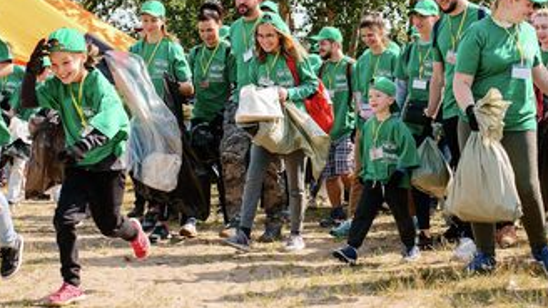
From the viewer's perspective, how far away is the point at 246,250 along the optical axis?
850 centimetres

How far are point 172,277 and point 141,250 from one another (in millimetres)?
573

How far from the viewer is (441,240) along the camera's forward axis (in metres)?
9.10

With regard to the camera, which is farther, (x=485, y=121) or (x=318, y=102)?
(x=318, y=102)

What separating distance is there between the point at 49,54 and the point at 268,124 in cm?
234

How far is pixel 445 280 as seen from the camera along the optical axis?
703 centimetres

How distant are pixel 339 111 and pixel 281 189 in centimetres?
213

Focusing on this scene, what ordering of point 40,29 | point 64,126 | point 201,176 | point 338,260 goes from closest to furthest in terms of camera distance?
point 64,126, point 338,260, point 201,176, point 40,29

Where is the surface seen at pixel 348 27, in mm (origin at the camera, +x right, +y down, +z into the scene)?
(1536, -2606, 22703)

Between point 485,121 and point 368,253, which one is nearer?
point 485,121

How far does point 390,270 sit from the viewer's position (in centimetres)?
761

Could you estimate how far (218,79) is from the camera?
965 centimetres

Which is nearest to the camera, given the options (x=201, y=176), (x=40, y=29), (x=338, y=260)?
(x=338, y=260)

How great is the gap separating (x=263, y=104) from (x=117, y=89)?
110 cm

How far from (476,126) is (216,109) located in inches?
136

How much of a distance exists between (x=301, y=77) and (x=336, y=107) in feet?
7.69

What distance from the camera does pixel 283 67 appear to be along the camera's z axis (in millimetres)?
8743

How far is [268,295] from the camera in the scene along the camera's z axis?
6.71m

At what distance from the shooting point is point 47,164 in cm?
760

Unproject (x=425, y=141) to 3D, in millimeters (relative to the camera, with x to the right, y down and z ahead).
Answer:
(1082, -91, 7943)

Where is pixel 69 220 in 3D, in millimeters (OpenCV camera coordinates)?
(-1197, 386, 6426)

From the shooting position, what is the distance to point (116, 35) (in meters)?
18.9

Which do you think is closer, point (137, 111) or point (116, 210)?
point (116, 210)
